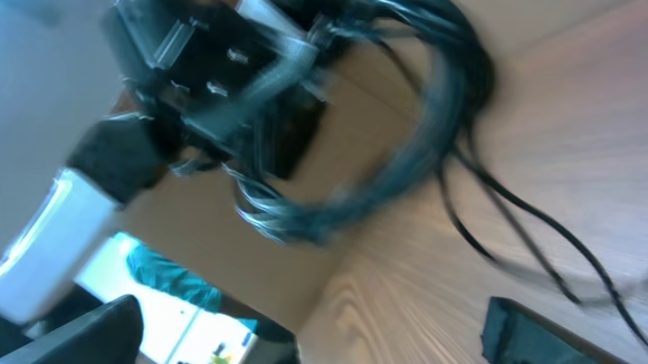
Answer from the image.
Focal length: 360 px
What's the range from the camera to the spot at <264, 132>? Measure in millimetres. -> 169 mm
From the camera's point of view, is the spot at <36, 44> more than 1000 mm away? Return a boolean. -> true
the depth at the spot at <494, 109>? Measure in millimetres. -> 668 mm
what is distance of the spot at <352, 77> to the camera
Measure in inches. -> 39.4 in
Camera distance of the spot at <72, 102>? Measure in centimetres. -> 205.0 cm
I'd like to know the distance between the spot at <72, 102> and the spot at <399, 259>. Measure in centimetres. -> 218.5 cm
